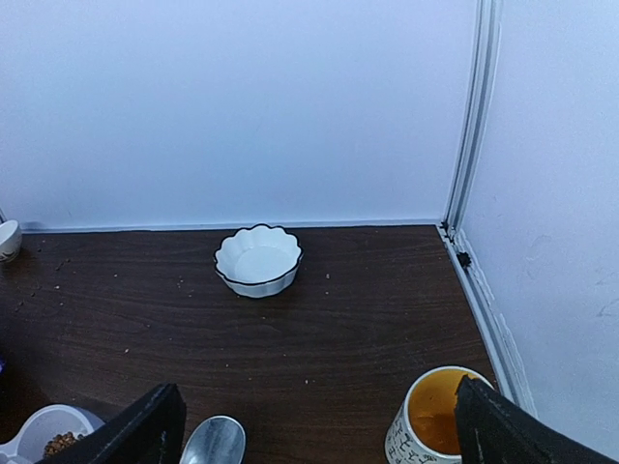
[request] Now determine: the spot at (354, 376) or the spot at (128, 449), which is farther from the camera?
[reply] The spot at (354, 376)
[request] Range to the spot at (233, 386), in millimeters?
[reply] Approximately 372 mm
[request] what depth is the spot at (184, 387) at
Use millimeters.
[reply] Approximately 366 mm
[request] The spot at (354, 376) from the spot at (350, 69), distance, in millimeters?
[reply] Approximately 451 mm
